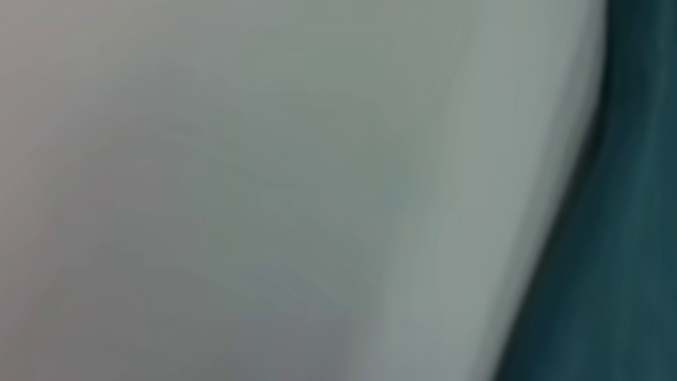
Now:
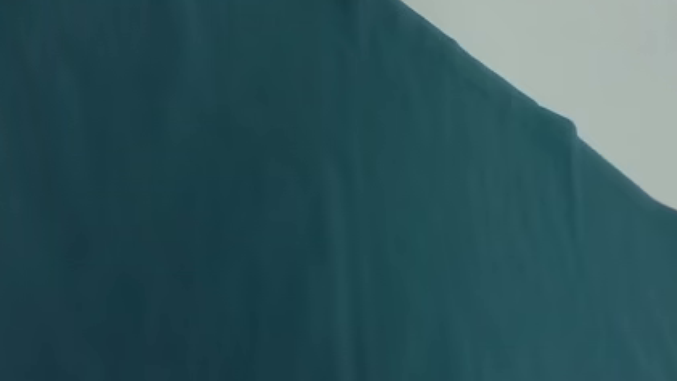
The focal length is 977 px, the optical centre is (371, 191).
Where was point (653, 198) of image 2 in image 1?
out of view
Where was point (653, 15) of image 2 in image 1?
out of view
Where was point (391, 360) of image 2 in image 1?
out of view
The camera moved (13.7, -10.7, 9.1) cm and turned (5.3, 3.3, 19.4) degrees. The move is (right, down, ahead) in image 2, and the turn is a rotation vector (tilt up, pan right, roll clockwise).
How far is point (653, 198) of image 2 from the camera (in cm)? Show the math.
Same point in image 1: out of view, so can't triangulate
Depth by eye ≈ 63.8 cm
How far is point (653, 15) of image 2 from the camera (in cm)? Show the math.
Same point in image 1: out of view, so can't triangulate
Depth by eye ≈ 86.6 cm
